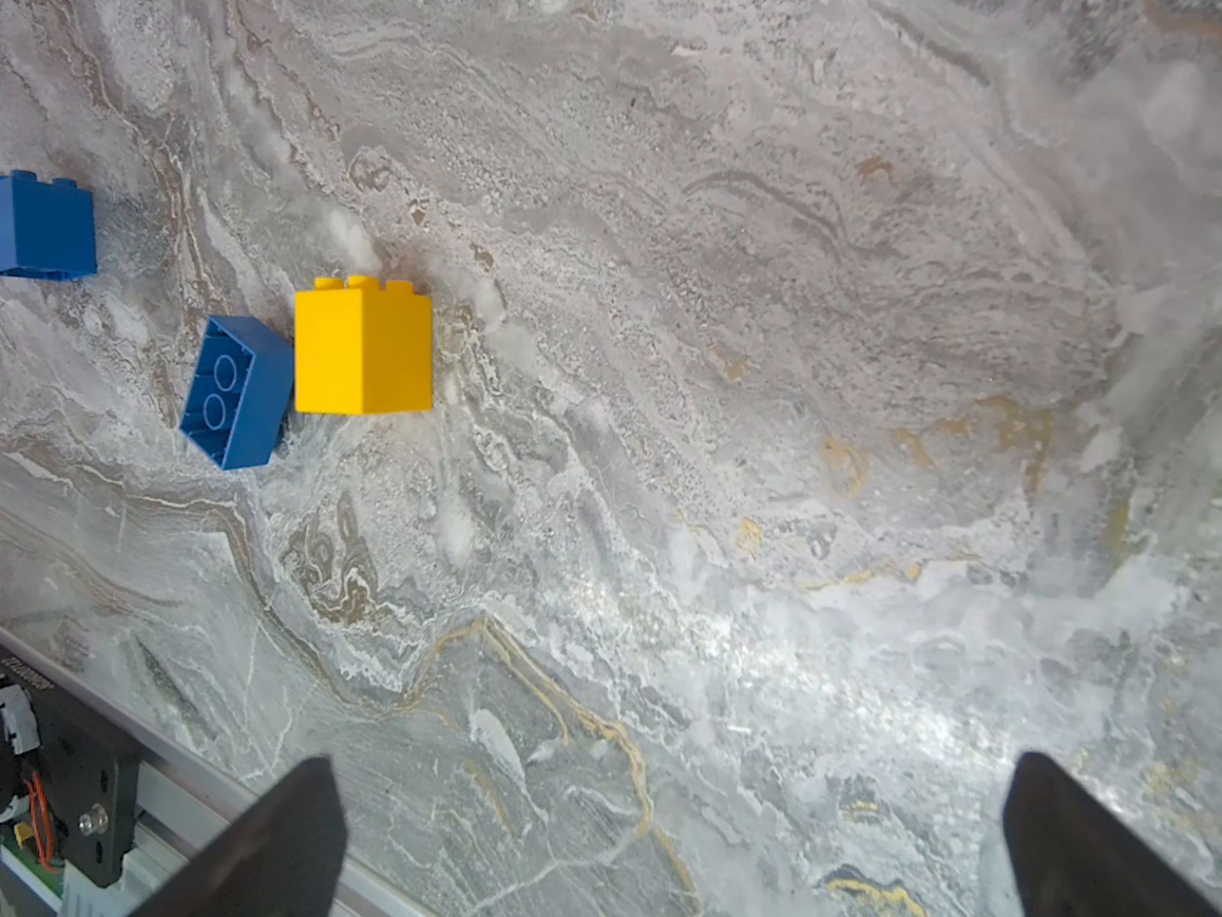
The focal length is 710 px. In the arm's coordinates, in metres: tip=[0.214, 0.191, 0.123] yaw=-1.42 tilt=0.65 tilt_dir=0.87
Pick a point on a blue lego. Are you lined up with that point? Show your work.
Blue lego: at (39, 241)
Going straight down, the gripper lands at: (843, 588)
Gap right in the image ≈ -0.365 m
Gap up in the image ≈ 0.117 m
Image right, in the arm's axes = (cos(yaw), sin(yaw)) = (cos(-1.42), sin(-1.42)) = (0.150, -0.989)
Image up, in the arm's axes = (-sin(yaw), cos(yaw)) = (0.989, 0.150)
Move = gap right × image right + gap up × image up = -0.365 × (0.150, -0.989) + 0.117 × (0.989, 0.150) = (0.061, 0.379) m
New position = tip + move = (0.214, 0.191) + (0.061, 0.379) = (0.275, 0.570) m
Distance to move = √(0.061² + 0.379²) = 0.384 m
Lined up (within 0.02 m)? 0.384 ≥ 0.02, so no
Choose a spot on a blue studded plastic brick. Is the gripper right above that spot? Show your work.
Blue studded plastic brick: at (243, 386)
Going straight down, the gripper lands at: (843, 588)
Gap right in the image ≈ -0.228 m
Gap up in the image ≈ 0.053 m
Image right, in the arm's axes = (cos(yaw), sin(yaw)) = (cos(-1.42), sin(-1.42)) = (0.150, -0.989)
Image up, in the arm's axes = (-sin(yaw), cos(yaw)) = (0.989, 0.150)
Move = gap right × image right + gap up × image up = -0.228 × (0.150, -0.989) + 0.053 × (0.989, 0.150) = (0.018, 0.233) m
New position = tip + move = (0.214, 0.191) + (0.018, 0.233) = (0.232, 0.424) m
Distance to move = √(0.018² + 0.233²) = 0.234 m
Lined up (within 0.02 m)? 0.234 ≥ 0.02, so no
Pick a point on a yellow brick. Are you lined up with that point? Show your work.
Yellow brick: at (362, 324)
Going straight down, the gripper lands at: (843, 588)
Gap right in the image ≈ -0.147 m
Gap up in the image ≈ 0.072 m
Image right, in the arm's axes = (cos(yaw), sin(yaw)) = (cos(-1.42), sin(-1.42)) = (0.150, -0.989)
Image up, in the arm's axes = (-sin(yaw), cos(yaw)) = (0.989, 0.150)
Move = gap right × image right + gap up × image up = -0.147 × (0.150, -0.989) + 0.072 × (0.989, 0.150) = (0.049, 0.156) m
New position = tip + move = (0.214, 0.191) + (0.049, 0.156) = (0.263, 0.347) m
Distance to move = √(0.049² + 0.156²) = 0.164 m
Lined up (within 0.02 m)? 0.164 ≥ 0.02, so no
